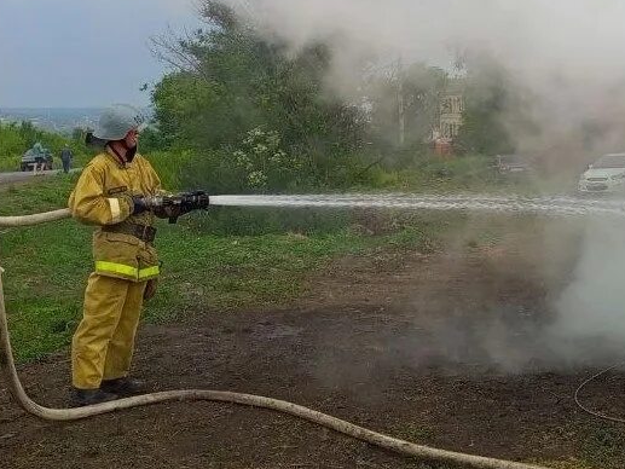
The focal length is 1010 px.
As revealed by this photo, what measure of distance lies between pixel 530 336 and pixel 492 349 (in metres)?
0.59

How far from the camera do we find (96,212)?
20.4ft

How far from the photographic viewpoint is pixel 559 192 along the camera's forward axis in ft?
38.0

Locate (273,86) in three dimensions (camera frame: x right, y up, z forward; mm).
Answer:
(-558, 2168, 14622)

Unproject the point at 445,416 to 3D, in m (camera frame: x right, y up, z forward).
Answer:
(0.78, -1.04, 5.92)

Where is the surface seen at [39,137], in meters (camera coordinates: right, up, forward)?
(-15.29, 5.56, 57.54)

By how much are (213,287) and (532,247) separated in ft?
17.5

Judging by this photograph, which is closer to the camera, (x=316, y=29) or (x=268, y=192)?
(x=316, y=29)

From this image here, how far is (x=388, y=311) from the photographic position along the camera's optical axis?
9606 mm

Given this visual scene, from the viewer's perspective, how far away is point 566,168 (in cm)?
1106

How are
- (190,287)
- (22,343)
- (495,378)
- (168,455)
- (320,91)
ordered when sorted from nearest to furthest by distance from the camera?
(168,455), (495,378), (22,343), (190,287), (320,91)

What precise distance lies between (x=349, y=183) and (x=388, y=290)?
537 cm

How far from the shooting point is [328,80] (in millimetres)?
12467

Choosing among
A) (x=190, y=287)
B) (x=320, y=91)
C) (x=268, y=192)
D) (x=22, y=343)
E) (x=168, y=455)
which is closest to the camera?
(x=168, y=455)

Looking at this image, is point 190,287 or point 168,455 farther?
point 190,287

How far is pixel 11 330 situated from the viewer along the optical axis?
8.84 meters

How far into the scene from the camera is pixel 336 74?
11.7 m

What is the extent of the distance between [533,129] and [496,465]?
5732mm

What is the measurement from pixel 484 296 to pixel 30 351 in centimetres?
449

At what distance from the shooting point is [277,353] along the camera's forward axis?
7860 millimetres

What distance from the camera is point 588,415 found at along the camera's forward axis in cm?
582

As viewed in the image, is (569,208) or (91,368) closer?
(91,368)

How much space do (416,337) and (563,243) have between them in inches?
221
